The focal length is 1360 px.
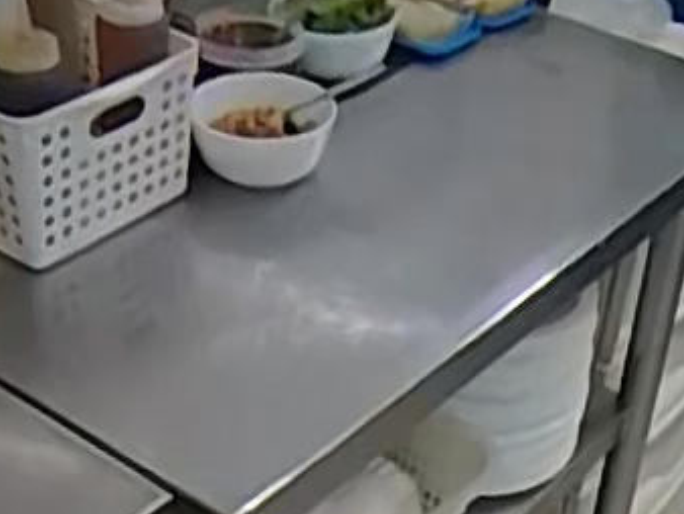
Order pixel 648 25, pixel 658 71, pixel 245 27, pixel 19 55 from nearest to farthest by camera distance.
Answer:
pixel 19 55 < pixel 245 27 < pixel 658 71 < pixel 648 25

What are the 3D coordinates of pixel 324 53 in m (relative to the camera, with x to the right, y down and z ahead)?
(-0.013, -0.155, 1.049)

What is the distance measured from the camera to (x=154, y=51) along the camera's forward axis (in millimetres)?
876

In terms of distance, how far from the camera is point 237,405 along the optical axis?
1.011m

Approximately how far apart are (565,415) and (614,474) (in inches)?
10.67

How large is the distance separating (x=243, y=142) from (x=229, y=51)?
0.403 ft

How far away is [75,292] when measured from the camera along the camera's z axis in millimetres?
909

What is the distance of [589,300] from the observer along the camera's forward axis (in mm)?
1106

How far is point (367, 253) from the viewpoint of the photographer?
103.7cm

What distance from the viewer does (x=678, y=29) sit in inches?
57.02

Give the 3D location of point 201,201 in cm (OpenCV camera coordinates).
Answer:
(-10.0, -3.9, 96.5)

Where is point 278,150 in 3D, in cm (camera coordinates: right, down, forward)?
(-4.5, -7.4, 95.7)

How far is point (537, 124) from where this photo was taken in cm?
105.4

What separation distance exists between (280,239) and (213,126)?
102 mm

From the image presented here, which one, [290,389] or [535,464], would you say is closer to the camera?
[290,389]

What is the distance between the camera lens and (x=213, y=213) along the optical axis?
0.972 m

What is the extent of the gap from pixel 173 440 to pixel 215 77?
266mm

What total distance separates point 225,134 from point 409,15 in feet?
0.954

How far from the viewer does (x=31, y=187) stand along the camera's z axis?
0.831 meters

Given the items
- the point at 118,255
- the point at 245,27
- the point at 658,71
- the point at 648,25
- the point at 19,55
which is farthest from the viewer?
the point at 648,25

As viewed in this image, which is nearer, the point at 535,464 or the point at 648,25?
the point at 535,464

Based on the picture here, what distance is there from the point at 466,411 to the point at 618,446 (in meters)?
0.271
